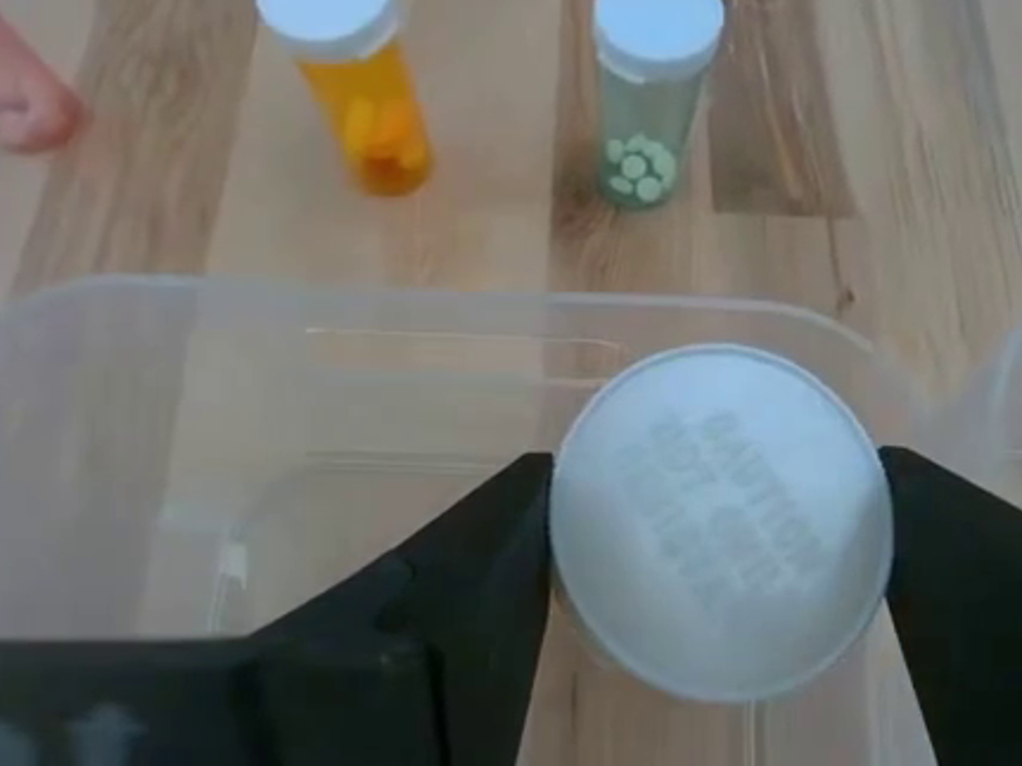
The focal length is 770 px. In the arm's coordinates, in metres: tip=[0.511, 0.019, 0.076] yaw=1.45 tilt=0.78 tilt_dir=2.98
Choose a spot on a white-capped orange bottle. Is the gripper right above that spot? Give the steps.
White-capped orange bottle: at (722, 520)
Where the gripper would land: (687, 473)
Error right in the picture ≈ 0.002 m
Error up in the picture ≈ -0.009 m
Picture right, in the arm's axes = (cos(yaw), sin(yaw)) = (cos(1.45), sin(1.45)) = (0.121, 0.993)
Picture up, in the arm's axes = (-sin(yaw), cos(yaw)) = (-0.993, 0.121)
Move = error right · picture right + error up · picture up = 0.002 · (0.121, 0.993) + (-0.009) · (-0.993, 0.121) = (0.009, 0.001) m
New position = tip + move = (0.511, 0.019) + (0.009, 0.001) = (0.520, 0.020) m
Length of the move = √(0.009² + 0.001²) = 0.009 m
Lined up (within 0.02 m)? 0.009 < 0.02, so yes
